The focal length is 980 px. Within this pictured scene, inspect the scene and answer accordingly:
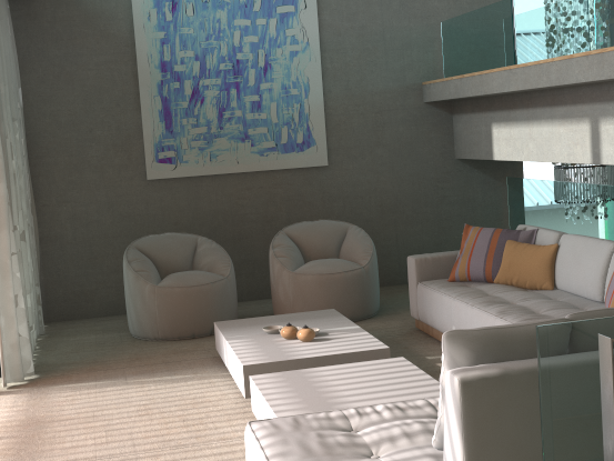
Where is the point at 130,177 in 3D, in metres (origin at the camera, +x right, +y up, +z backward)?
(-1.63, 0.49, -9.07)

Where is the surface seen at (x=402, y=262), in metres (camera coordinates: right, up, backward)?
(0.94, -0.32, -9.68)

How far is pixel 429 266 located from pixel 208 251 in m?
2.00

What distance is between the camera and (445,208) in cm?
974

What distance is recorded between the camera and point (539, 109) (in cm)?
777

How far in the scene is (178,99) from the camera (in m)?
9.06

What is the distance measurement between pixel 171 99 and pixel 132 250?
1629mm

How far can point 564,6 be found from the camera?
23.0 feet

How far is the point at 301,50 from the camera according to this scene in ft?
30.4

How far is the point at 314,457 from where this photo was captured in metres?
3.62

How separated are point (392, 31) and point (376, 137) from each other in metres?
1.03

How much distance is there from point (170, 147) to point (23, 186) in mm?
1566

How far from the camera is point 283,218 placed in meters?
9.39

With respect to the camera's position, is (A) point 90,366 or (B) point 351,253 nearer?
(A) point 90,366

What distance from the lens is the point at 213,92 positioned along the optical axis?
9.13 m

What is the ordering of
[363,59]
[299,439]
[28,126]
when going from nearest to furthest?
[299,439] → [28,126] → [363,59]

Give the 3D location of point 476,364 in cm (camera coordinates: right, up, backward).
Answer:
(59, -47, -341)

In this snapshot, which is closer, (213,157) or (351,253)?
(351,253)

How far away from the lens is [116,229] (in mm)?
9080

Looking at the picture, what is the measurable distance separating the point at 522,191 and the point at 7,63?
4848mm

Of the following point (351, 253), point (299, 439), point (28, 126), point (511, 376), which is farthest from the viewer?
point (28, 126)

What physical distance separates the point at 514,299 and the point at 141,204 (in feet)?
13.2

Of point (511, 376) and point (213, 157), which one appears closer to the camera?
point (511, 376)
